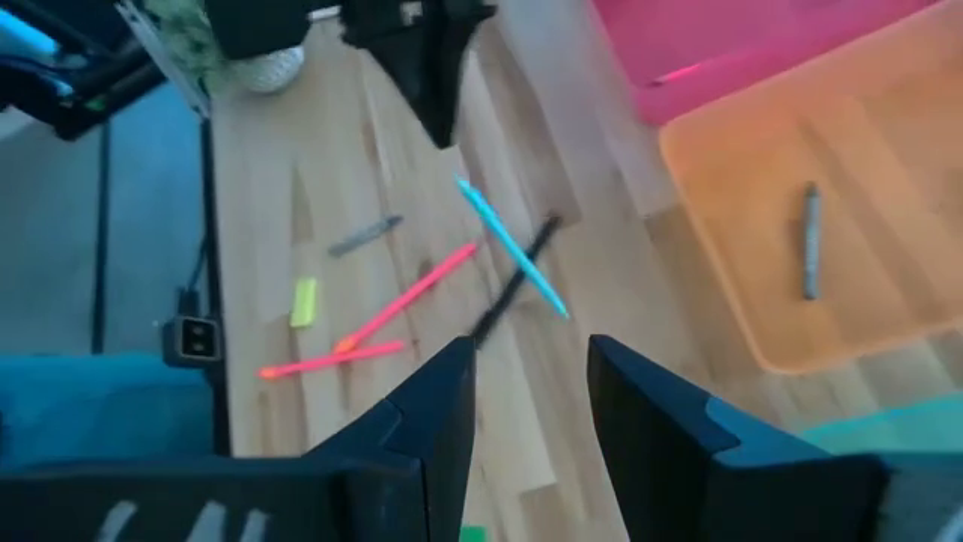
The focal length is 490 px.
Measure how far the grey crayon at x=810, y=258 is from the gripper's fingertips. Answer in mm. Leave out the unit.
322
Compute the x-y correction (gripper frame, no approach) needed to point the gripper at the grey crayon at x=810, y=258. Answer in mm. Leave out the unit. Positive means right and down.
[216, 56]
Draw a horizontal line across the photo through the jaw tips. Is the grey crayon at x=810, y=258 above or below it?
above
